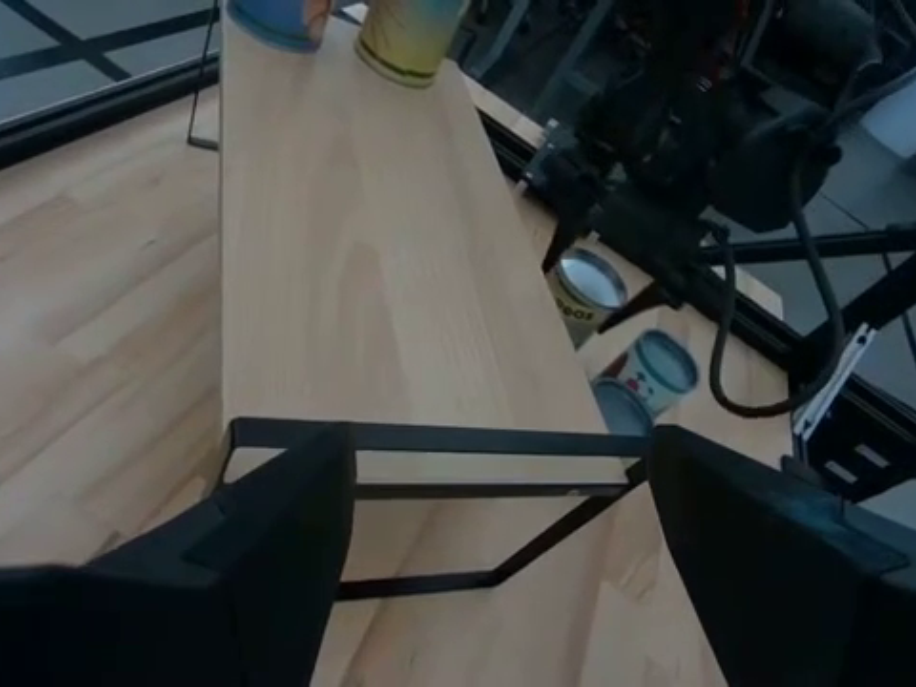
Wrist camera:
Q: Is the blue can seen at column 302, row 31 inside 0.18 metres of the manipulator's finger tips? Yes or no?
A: no
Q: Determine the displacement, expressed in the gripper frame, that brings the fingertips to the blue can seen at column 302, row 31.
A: left 0.115 metres, up 0.116 metres and forward 0.364 metres
